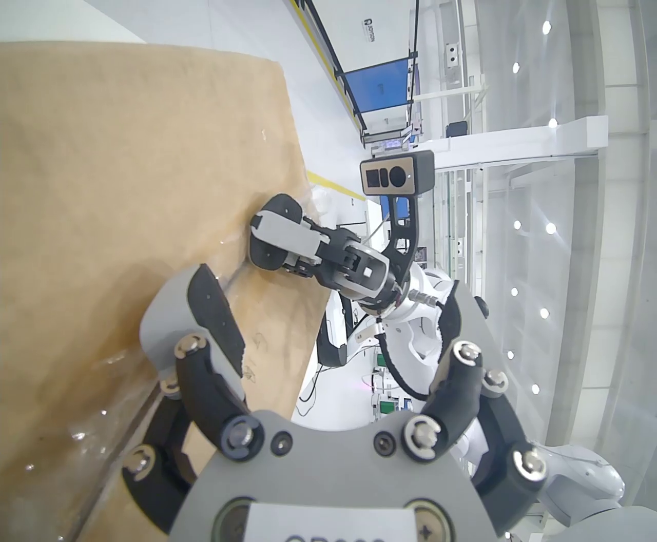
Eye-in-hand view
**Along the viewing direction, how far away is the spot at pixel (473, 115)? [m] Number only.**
5.692

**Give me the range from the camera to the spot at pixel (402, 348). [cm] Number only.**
32.2

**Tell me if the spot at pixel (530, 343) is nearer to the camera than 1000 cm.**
yes

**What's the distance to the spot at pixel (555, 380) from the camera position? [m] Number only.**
5.251

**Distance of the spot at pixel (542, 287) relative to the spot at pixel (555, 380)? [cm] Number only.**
216.0

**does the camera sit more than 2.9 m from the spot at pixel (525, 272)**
yes

